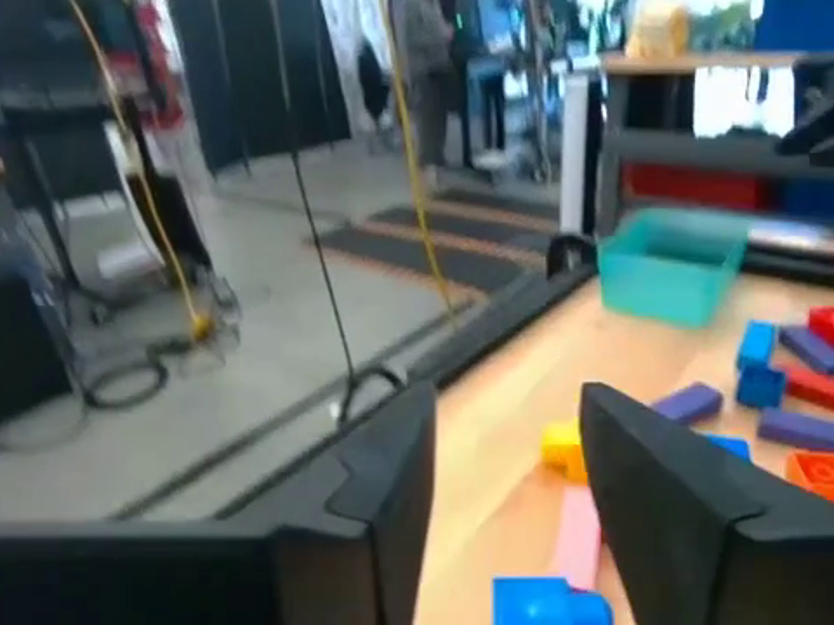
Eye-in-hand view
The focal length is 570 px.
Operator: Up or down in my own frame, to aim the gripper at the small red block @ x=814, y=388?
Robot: Down.
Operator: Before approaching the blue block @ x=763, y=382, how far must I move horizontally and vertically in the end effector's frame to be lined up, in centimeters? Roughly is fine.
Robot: Right: 23 centimeters and down: 14 centimeters.
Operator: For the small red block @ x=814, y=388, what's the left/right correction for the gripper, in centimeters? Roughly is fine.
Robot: Right: 28 centimeters.
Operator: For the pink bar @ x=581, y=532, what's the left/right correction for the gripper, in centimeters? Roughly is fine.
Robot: Right: 6 centimeters.
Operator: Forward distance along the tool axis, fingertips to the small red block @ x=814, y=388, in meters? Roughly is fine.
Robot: 0.30 meters.
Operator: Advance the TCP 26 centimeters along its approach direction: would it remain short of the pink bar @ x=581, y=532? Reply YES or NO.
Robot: NO.
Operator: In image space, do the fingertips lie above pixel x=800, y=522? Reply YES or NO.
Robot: YES.
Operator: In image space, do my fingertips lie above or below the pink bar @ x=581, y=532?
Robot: Above.
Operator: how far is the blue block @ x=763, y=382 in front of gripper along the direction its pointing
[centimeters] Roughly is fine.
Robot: 30 centimeters.
